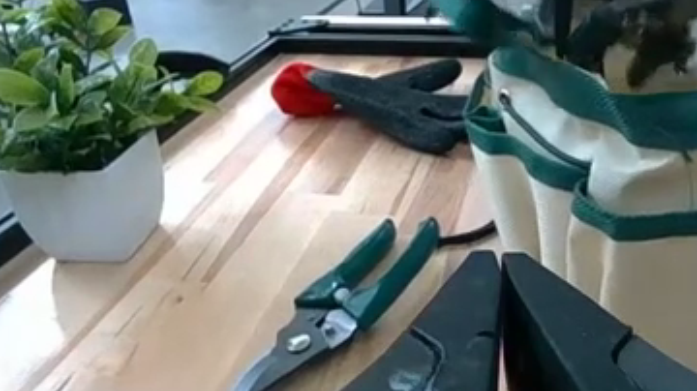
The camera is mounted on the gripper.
**Question:** Estimate the camera's range to the surface at (8,347). Measure in cm. No need to be exact.
**Answer:** It's roughly 36 cm from the lens.

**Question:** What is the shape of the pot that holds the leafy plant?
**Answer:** Angular and faceted, narrowing towards the base

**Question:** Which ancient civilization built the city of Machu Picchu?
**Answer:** The Inca civilization built Machu Picchu.

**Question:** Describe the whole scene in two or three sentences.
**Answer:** A wooden surface holds a green plant in a white pot, a pair of pruning shears with green handles, and a dark glove with a red cuff. On the right stands a cream fabric bag with green trim and outer pockets. The dark jaws of a gripper reach in from the bottom edge.

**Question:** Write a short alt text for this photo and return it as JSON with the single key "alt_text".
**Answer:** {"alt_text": "Gardening items on a wooden surface, including pruning shears, a work glove, a potted plant and a fabric tool bag, with dark gripper jaws in front."}

